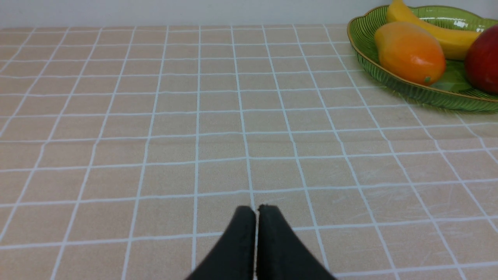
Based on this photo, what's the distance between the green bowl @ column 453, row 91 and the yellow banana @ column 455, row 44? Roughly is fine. 7 centimetres.
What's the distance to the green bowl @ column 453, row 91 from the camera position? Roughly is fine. 44 centimetres.
